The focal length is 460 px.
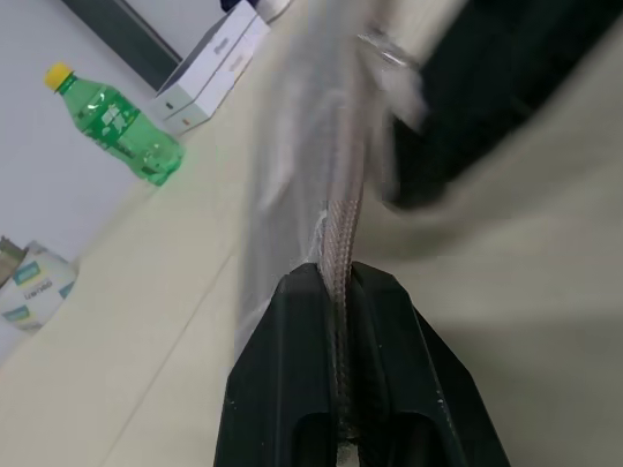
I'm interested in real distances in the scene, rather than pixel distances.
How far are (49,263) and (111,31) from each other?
54.1 cm

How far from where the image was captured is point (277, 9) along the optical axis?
2.010ft

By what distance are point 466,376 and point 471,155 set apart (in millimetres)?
60

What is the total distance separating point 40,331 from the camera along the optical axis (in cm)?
46.4

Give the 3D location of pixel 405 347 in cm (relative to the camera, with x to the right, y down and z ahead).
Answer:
(1.4, 1.7, 6.7)

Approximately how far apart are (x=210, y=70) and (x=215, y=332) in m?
0.386

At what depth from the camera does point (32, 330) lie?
471 millimetres

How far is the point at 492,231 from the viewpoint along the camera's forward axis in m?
0.154

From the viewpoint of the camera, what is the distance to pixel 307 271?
0.082 m

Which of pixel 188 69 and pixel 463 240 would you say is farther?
pixel 188 69

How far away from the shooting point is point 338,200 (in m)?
0.085

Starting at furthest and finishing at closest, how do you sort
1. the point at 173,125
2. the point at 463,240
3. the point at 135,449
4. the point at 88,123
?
the point at 173,125 > the point at 88,123 > the point at 135,449 > the point at 463,240

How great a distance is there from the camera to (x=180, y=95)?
515 millimetres

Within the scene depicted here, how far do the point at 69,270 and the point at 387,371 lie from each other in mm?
514

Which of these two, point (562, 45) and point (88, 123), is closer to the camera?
point (562, 45)

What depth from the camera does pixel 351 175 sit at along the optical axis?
0.289 ft

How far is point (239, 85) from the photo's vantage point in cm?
53.2

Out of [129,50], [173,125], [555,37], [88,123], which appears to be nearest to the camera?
[555,37]

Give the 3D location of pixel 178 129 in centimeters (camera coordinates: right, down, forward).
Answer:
(-16.8, -13.0, 56.4)

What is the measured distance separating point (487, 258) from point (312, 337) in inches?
3.85

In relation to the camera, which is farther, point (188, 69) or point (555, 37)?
point (188, 69)

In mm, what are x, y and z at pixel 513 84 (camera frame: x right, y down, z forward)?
(43, -32, 99)

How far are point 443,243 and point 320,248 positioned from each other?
90 mm
